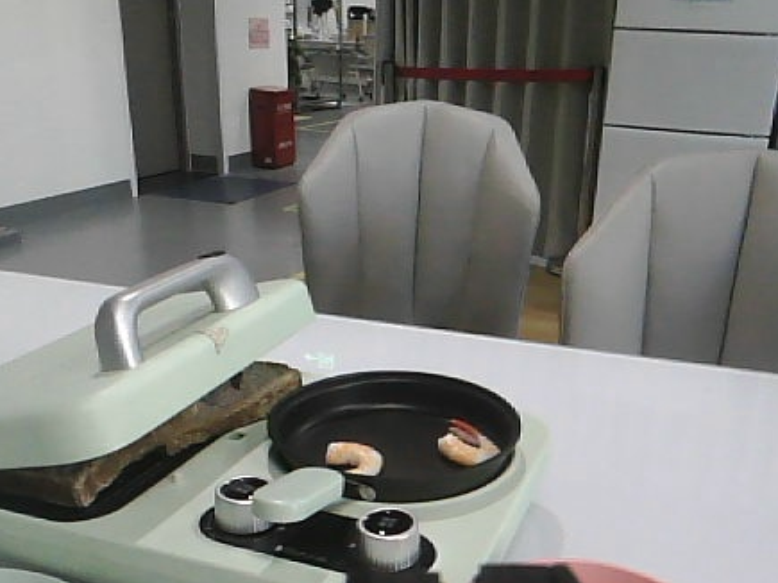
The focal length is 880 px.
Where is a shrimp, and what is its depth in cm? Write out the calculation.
Position in the image: (365, 460)
Opposite edges: (326, 458), (381, 458)
Size in the image = 381 - 326 = 55 px
Actual size ≈ 3.5 cm
Depth = focal length · actual size / size in the image = 880 · 3.5 / 55 = 56.0 cm
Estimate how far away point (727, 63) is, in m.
2.986
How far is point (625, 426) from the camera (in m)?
0.768
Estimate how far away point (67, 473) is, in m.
0.481
